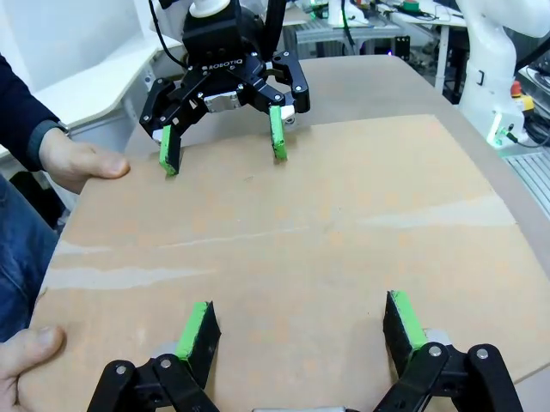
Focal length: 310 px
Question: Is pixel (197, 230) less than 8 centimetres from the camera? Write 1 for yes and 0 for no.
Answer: 0

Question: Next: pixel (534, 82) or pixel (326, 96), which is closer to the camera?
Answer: pixel (326, 96)

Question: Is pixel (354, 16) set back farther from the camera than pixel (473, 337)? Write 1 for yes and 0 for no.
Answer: 1

